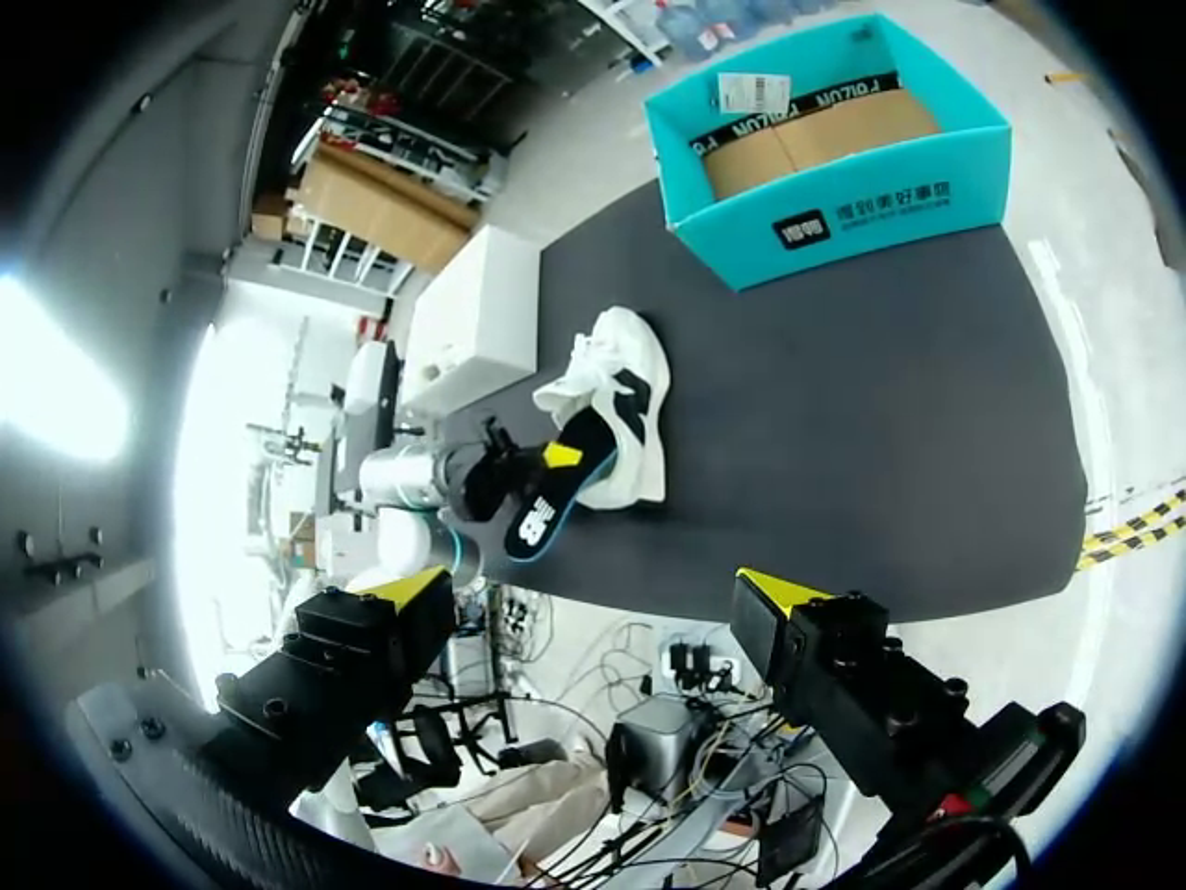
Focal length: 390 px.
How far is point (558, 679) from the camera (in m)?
1.629
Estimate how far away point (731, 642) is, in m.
0.999
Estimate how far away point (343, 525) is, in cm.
358.8
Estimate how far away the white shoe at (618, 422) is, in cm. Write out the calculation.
Actual size: about 24.6 cm
Opposite edges: (580, 333), (653, 502)
Size in pixels = sqrt((653 - 580)^2 + (502 - 333)^2) = 184 px
Distance = focal length * actual size / size in pixels = 390 * 24.6 / 184 = 52.1 cm
